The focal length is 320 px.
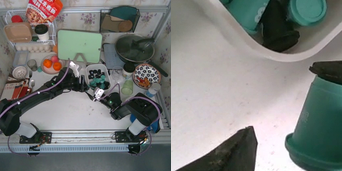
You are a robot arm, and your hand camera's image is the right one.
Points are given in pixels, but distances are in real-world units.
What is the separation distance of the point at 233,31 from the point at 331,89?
12.3 centimetres

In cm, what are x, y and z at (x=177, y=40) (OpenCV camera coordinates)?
(-6.7, -3.9, 28.7)

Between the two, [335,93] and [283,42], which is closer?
[335,93]

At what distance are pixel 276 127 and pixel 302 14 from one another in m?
0.110

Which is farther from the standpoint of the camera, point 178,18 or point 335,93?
point 178,18

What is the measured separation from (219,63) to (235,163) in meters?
0.186

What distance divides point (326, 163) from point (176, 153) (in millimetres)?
169

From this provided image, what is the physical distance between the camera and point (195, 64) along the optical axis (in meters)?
0.290

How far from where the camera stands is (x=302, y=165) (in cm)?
15.1

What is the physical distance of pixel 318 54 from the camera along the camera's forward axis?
1.073ft

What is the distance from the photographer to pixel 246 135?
13.6cm

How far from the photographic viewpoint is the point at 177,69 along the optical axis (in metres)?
0.285

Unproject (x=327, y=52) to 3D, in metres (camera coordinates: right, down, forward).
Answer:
(0.076, -0.036, 0.331)

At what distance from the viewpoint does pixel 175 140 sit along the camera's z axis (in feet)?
0.921

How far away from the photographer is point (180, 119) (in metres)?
0.283

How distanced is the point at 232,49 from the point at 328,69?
0.162 metres

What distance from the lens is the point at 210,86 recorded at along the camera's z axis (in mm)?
292

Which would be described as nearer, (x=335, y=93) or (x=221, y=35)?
(x=335, y=93)

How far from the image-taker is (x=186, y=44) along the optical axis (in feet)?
0.947

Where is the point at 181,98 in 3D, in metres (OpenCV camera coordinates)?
(-0.063, 0.012, 0.285)

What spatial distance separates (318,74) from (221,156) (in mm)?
67
